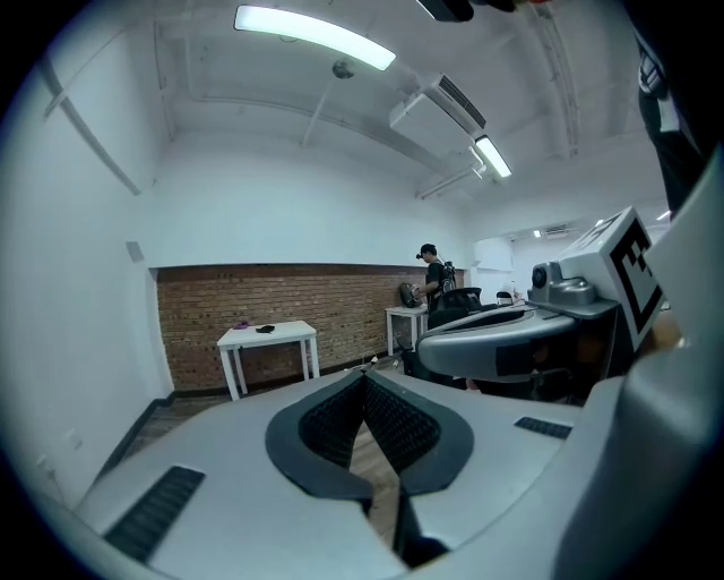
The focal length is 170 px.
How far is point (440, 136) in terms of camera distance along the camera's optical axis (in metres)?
1.510

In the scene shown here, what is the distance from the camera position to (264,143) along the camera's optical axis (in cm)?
166.6

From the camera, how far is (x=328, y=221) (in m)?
2.072

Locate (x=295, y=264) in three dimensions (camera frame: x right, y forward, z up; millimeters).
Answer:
(-796, 1986, 298)

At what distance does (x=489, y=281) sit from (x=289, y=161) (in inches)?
192.45

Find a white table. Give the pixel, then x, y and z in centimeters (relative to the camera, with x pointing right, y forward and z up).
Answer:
(292, 329), at (-65.8, 154.1, -38.1)

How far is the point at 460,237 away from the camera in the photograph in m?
3.550

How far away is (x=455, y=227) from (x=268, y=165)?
146.75 inches

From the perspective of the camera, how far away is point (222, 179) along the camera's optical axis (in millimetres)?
1452

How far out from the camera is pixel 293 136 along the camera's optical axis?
177.4 cm

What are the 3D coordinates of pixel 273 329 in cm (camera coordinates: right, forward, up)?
(-83.0, 148.4, -37.7)

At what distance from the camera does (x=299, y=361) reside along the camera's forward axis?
1907mm

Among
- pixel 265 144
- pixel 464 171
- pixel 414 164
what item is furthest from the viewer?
pixel 414 164

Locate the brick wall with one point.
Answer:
(194, 317)

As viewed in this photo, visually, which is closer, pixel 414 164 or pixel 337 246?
pixel 337 246

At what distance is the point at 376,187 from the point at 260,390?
3.237 meters

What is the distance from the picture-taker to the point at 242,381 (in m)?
1.533

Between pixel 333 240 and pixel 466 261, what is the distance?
3.139 meters

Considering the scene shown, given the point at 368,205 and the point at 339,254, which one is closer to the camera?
the point at 339,254
